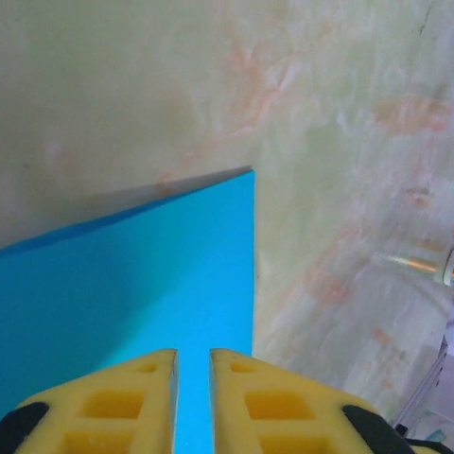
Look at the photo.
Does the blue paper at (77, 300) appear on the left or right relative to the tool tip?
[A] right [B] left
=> B
